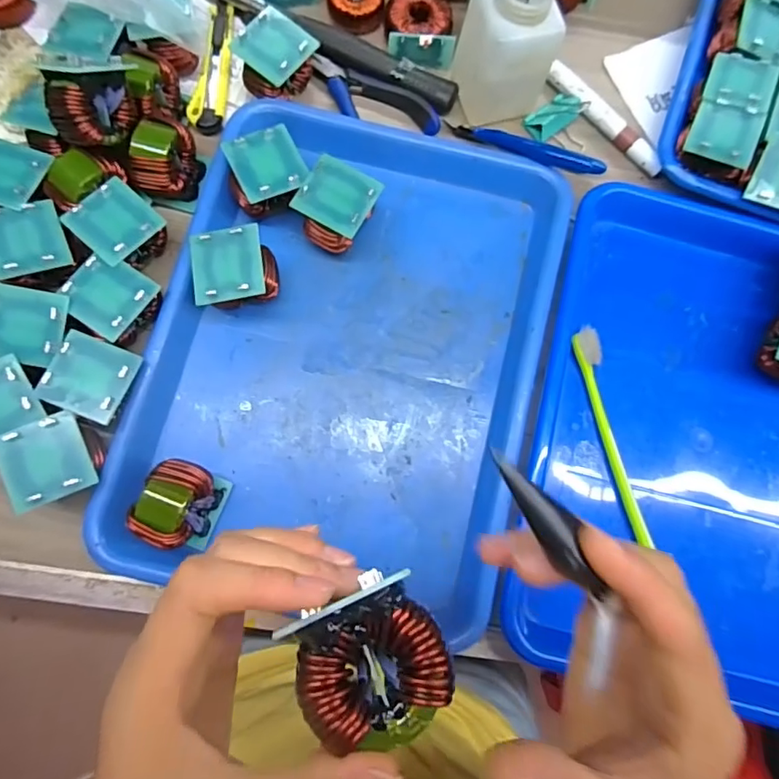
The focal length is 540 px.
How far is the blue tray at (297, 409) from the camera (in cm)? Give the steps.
Edges: (273, 101), (162, 583)
Real span ≈ 33.0 cm
Span in pixels = √((273 - 162)² + (583 - 101)²) = 495 px
Distance from the camera = focal length · real span / span in pixels = 540 · 33.0 / 495 = 36.0 cm
